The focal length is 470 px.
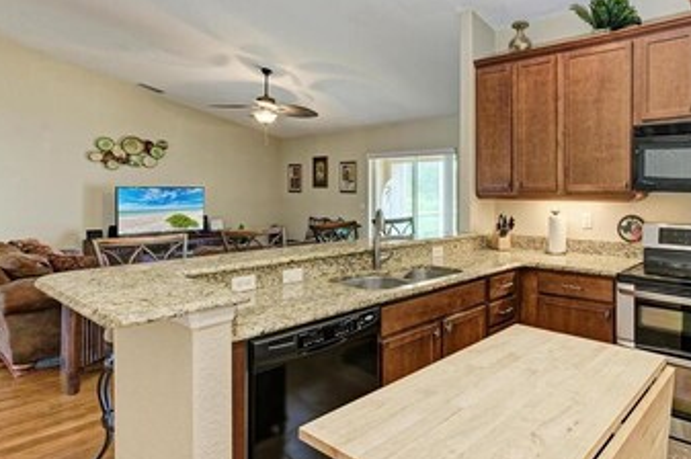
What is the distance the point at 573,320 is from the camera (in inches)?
115

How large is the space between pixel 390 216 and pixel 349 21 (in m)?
4.50

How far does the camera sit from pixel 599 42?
286 cm

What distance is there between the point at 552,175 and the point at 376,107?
13.7ft

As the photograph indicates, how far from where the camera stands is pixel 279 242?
858cm

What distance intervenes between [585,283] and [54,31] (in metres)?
7.07

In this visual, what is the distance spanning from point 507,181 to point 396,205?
4700 mm

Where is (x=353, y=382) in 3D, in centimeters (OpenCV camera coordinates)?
(8, 68, 224)

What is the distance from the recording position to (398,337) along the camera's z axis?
242cm

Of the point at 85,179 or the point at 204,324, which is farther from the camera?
the point at 85,179

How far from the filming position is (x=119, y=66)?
767 centimetres

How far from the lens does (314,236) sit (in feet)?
27.1

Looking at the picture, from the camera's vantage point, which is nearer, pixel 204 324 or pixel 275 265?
pixel 204 324

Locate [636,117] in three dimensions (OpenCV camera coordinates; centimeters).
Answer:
(194, -74, 273)

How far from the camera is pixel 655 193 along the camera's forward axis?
2.94 metres

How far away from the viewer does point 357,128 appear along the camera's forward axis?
27.9 feet

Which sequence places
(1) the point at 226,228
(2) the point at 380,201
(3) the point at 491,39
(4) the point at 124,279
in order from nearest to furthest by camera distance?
1. (4) the point at 124,279
2. (3) the point at 491,39
3. (2) the point at 380,201
4. (1) the point at 226,228

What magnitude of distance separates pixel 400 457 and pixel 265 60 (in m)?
5.62

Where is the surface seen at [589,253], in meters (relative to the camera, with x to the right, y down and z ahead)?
(1.92, 0.18, 3.36)

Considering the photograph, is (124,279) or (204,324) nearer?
(204,324)

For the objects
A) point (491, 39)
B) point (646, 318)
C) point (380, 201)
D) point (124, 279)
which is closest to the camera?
point (124, 279)

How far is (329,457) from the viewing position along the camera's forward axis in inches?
44.8

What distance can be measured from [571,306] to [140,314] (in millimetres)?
2491
